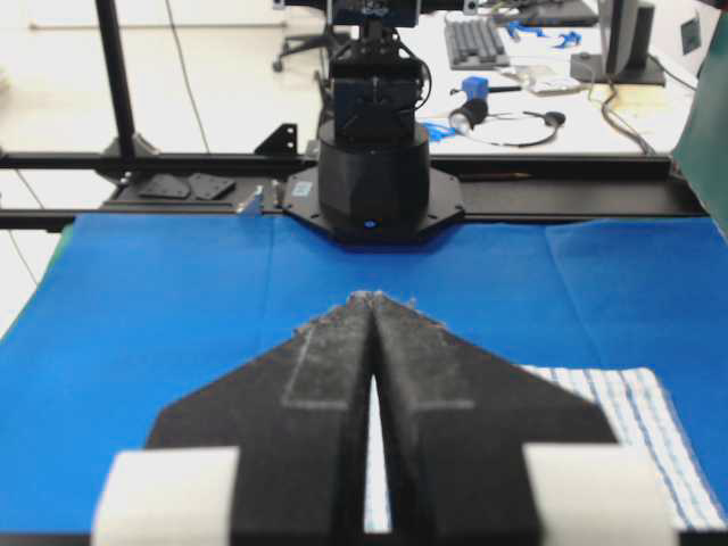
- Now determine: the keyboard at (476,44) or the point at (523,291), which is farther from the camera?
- the keyboard at (476,44)
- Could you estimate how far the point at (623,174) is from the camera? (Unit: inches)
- roughly 36.2 inches
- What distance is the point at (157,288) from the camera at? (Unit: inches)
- roughly 27.9 inches
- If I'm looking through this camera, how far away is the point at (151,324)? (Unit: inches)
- roughly 25.9 inches
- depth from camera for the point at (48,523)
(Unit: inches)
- roughly 18.5 inches
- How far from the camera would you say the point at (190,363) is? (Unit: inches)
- roughly 24.2 inches
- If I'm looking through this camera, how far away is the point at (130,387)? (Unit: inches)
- roughly 23.1 inches
